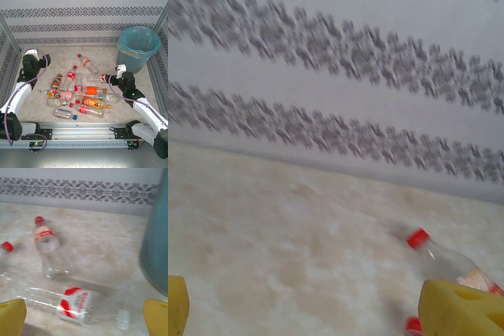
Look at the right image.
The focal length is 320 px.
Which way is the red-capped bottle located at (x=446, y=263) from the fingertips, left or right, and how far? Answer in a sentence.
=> Relative to the jaws, the side-to-side position of the red-capped bottle located at (x=446, y=263) is 0.206 m right.
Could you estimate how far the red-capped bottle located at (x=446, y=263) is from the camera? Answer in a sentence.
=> From where the picture was taken, the red-capped bottle located at (x=446, y=263) is about 0.448 m away.
